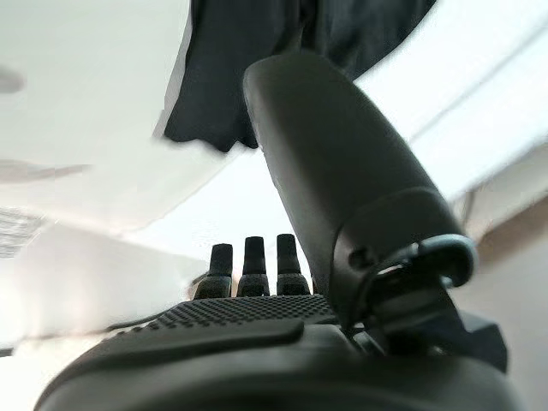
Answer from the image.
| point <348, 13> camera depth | 34.9 centimeters |
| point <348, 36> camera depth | 37.6 centimeters |
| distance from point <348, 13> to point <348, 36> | 3.1 centimeters |
